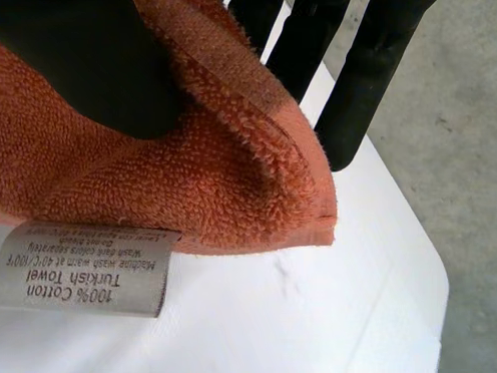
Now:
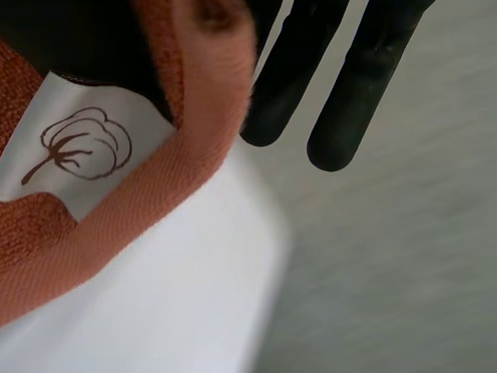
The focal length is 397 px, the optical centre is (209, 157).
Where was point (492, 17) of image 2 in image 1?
out of view
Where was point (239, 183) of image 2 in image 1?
[411, 211]
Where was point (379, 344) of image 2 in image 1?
out of view
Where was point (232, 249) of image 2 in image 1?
[413, 279]
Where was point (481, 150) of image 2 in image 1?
out of view
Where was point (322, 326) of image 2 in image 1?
[496, 372]
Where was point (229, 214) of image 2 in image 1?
[406, 242]
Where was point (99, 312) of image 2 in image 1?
[321, 329]
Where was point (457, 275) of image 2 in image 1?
out of view
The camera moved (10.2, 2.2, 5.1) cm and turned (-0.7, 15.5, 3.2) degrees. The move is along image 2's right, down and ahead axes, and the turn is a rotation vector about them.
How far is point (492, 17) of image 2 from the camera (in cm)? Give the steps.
Same point in image 1: out of view, so can't triangulate
Depth ≈ 48.3 cm
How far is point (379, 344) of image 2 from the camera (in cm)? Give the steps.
Same point in image 1: out of view, so can't triangulate
Depth ≈ 69.7 cm
